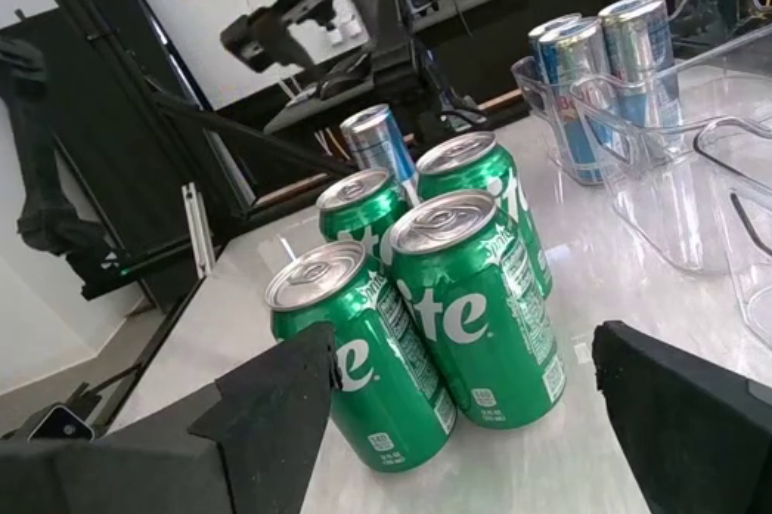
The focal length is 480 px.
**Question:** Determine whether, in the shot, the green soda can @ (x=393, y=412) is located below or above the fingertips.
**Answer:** Below.

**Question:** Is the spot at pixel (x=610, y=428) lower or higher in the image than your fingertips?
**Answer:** Lower.

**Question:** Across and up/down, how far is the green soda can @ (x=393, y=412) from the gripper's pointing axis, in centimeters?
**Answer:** Left: 2.4 cm, then down: 9.9 cm.

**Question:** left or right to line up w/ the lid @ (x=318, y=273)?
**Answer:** Left.

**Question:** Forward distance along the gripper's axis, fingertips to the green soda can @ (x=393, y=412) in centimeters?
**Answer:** 10.0 cm.

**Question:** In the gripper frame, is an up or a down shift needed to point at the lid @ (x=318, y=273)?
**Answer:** Down.

